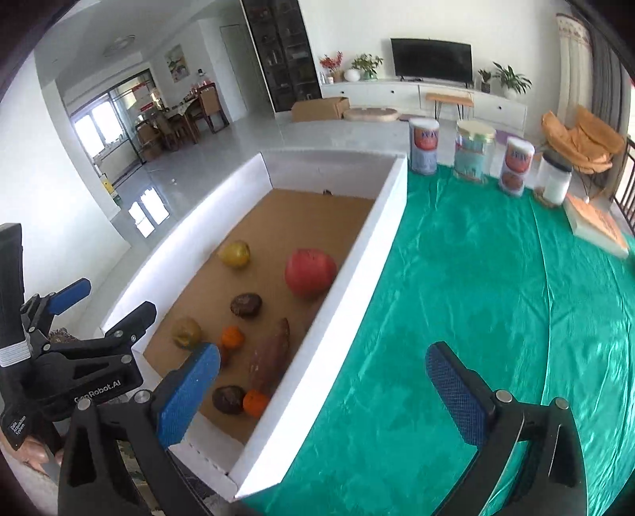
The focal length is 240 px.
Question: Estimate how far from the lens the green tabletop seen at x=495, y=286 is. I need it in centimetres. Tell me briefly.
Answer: Roughly 27.1 centimetres from the viewpoint.

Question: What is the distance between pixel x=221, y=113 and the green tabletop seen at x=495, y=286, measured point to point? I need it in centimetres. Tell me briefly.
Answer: Approximately 426.9 centimetres.

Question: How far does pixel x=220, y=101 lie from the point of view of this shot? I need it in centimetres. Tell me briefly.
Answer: Close to 297.7 centimetres.

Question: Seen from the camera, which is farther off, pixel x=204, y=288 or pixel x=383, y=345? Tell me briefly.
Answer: Pixel x=204, y=288.

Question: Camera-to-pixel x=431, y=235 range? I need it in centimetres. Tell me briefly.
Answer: Estimated at 35.0 centimetres.

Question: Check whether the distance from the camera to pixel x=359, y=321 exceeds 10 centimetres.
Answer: Yes

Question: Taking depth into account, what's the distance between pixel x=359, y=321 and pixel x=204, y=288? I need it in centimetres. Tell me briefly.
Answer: About 26.0 centimetres.

